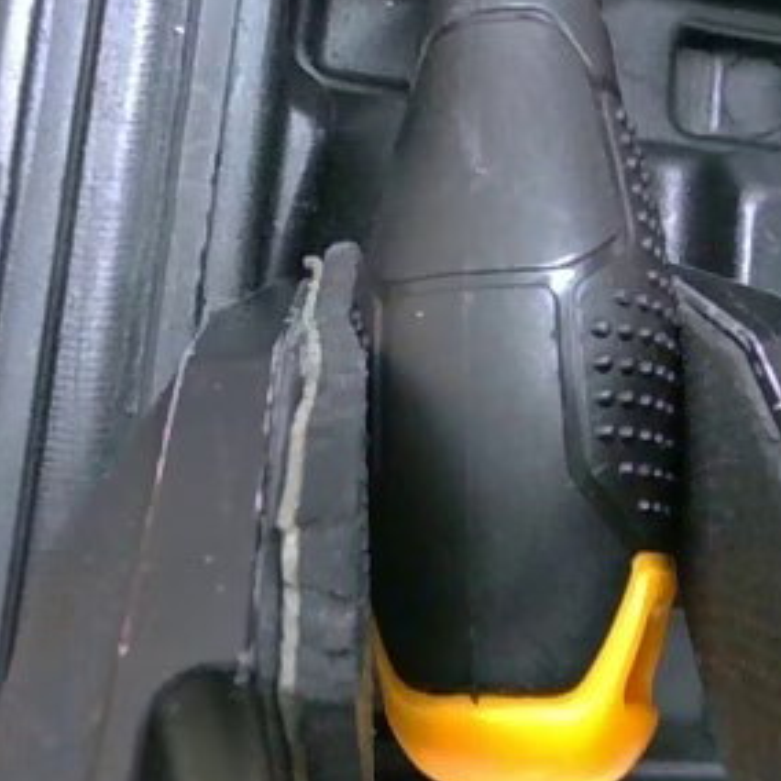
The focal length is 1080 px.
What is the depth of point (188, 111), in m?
0.099
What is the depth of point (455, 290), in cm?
8.2
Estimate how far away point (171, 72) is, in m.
0.100
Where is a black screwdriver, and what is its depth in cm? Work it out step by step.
Position in the image: (507, 174)
Edge pixels: (376, 217), (654, 211)
Apparent span = √((654 − 376)² + (217 − 211)²) = 278 px
Actual span ≈ 2.3 cm
Depth = focal length × actual span ÷ apparent span = 1080 × 2.3 ÷ 278 = 8.9 cm
